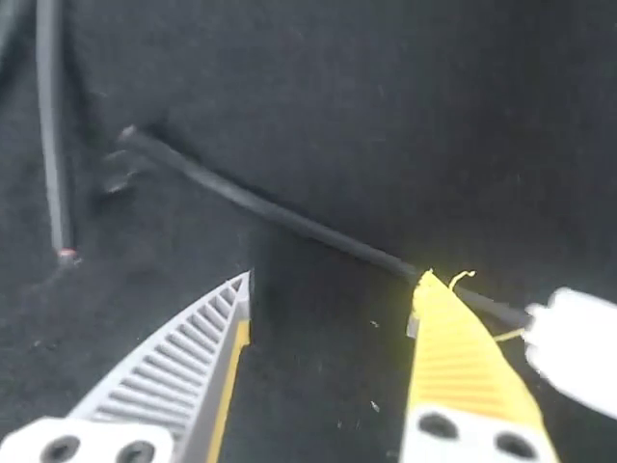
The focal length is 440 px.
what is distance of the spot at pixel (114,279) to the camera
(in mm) 131
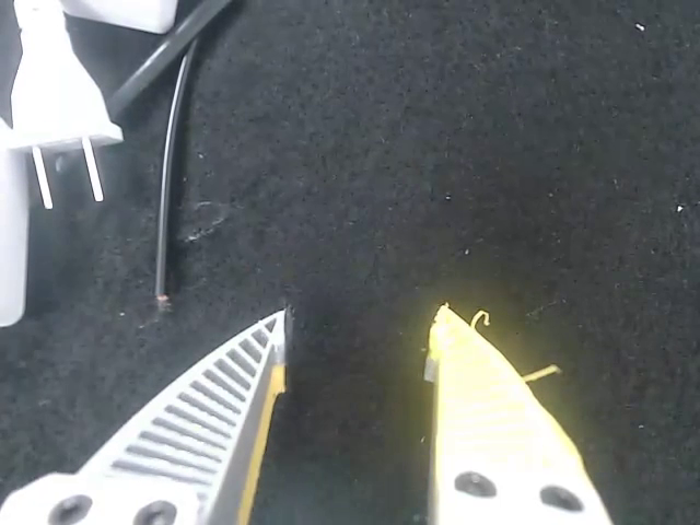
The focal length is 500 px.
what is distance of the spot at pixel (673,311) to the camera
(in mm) 170
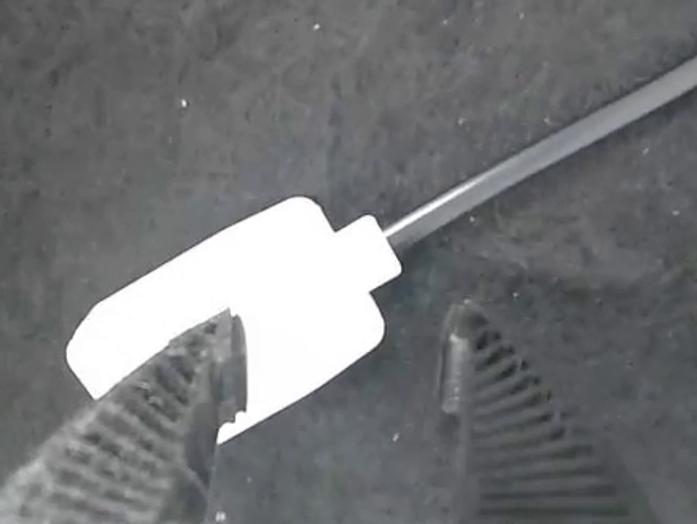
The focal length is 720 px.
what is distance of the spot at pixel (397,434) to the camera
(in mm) 145
